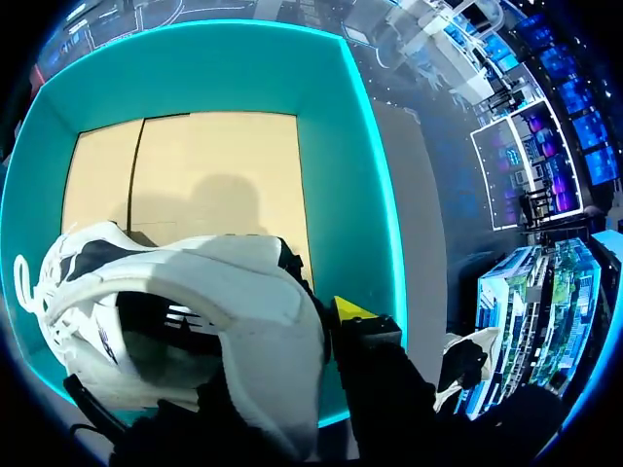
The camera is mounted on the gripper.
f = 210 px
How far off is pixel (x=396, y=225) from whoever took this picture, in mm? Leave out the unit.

115

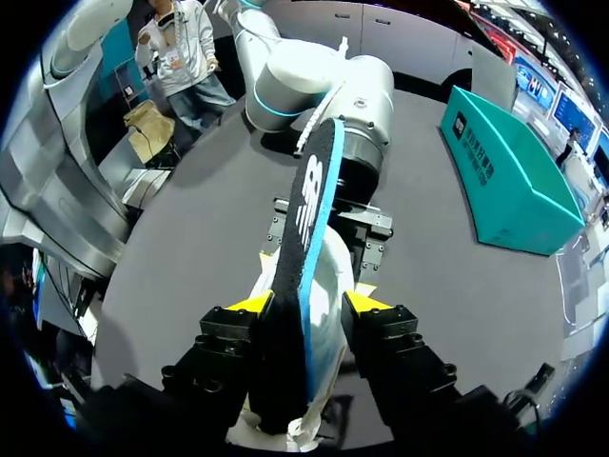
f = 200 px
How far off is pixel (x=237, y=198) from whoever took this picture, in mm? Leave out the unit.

314

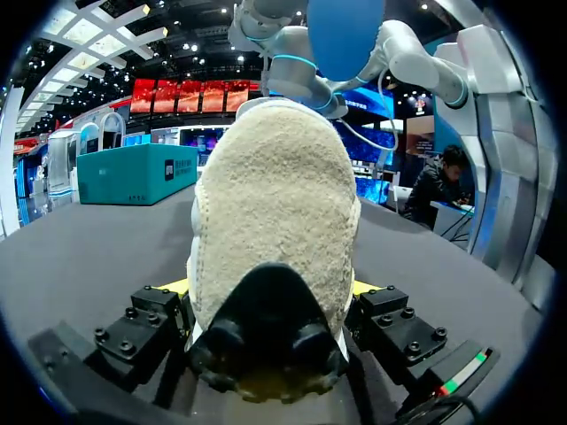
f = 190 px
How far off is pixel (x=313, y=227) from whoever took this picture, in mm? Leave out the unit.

60

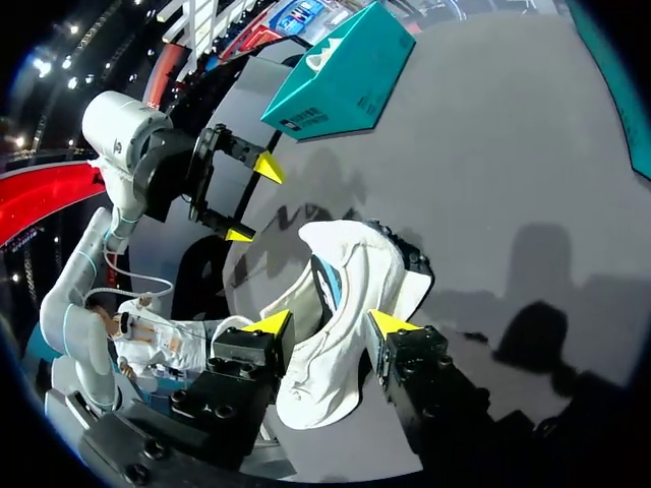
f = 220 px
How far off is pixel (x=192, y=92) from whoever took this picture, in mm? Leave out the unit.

1690

